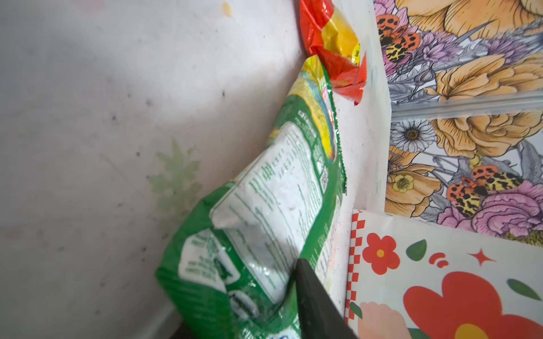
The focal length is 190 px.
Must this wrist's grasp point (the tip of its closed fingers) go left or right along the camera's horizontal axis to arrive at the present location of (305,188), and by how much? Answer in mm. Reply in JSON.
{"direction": "right", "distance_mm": 20}

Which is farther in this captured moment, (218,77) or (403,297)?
(403,297)

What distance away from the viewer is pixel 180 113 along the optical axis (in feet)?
0.240

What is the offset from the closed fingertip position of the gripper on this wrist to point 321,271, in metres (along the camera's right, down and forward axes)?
(0.034, 0.011, 0.020)

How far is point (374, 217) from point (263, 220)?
232 millimetres

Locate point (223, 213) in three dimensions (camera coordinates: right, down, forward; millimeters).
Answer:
(-14, 15, 64)

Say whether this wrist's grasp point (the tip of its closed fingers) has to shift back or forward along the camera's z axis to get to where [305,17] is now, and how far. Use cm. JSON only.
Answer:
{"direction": "forward", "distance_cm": 3.2}

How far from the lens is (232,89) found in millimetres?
93

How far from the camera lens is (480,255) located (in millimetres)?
180

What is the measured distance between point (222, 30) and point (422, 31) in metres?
0.551

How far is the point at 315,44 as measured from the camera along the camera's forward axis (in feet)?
0.441

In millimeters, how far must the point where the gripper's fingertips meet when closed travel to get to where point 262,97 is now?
88

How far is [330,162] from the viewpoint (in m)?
0.127

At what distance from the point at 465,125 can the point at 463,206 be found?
0.234m

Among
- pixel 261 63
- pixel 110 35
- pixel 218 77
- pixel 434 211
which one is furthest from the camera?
pixel 434 211

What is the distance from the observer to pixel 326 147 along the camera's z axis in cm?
12.3

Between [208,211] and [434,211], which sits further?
[434,211]

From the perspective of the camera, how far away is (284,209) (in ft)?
0.271

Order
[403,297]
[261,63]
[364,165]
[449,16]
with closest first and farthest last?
[261,63] → [403,297] → [364,165] → [449,16]

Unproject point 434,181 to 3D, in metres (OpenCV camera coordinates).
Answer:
(0.529, 0.052, 0.594)

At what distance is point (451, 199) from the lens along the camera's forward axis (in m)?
0.562

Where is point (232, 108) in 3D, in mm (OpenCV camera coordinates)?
(-16, -25, 93)

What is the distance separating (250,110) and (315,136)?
4.0 cm

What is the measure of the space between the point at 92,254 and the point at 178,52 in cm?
6.8

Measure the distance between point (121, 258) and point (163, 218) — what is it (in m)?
0.016

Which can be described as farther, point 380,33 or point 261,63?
point 380,33

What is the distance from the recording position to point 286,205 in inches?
3.30
